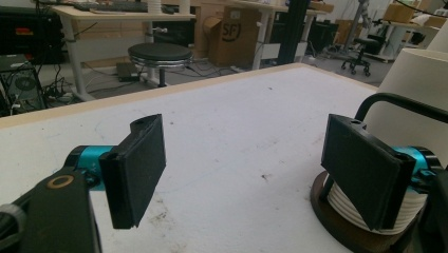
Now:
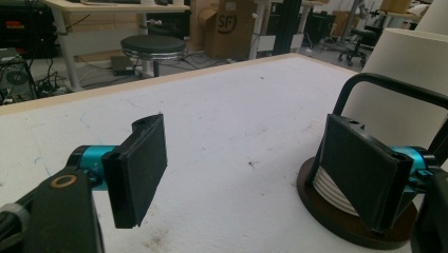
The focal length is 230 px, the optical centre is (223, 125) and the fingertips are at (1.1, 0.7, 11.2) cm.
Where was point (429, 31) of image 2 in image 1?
[442, 49]
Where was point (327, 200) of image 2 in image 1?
[342, 216]
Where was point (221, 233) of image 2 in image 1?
[238, 248]
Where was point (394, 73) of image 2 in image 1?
[411, 93]
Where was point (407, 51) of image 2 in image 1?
[423, 72]
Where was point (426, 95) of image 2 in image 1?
[440, 115]
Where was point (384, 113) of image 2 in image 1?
[401, 132]
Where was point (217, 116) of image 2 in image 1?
[228, 127]
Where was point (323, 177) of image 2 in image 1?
[338, 192]
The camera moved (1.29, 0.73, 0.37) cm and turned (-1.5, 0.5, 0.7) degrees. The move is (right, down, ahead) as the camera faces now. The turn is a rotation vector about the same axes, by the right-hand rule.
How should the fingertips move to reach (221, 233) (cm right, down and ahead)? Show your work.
Match in image 1: (238, 248)
Lens distortion: small
With the camera's turn undone = (238, 248) rotated by (1.5, -0.5, -0.7) degrees = (237, 240)
Disparity in x = 237 - 221 = 16 px
Pixels from centre = 237 - 223 = 14 px
Depth = (focal length * move right - pixels from centre * move ahead) / disparity = (230 * 1.29 - 14 * 0.37) / 16 = (296.7 - 5.18) / 16 = 291.52 / 16 = 18.2 cm
Right of the camera ≈ -0.1 cm
Down from the camera ≈ 8.7 cm
From the fingertips = (right, down, depth) - fingertips = (-0.1, 8.7, 18.2) - (1.1, 0.7, 11.2) = (-1.2, 8.0, 7.0) cm
Between the fingers? no
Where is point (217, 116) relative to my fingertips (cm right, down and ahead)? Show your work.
Match in image 1: (228, 127)
Lens distortion: small
With the camera's turn undone = (228, 127) rotated by (1.5, -0.5, -0.7) degrees = (226, 121)
Disparity in x = 226 - 217 = 9 px, too small to triangulate
Estimated depth ≈ 33.2 cm
Right of the camera = (x - centre x) * depth / focal length = (217 - 223) * 33.2 / 230 = -0.9 cm
Down from the camera = (y - centre y) * depth / focal length = (116 - 125) * 33.2 / 230 = -1.3 cm
From the fingertips = (right, down, depth) - fingertips = (-0.9, -1.3, 33.2) - (1.1, 0.7, 11.2) = (-2.0, -2.0, 22.0) cm
Between the fingers? no
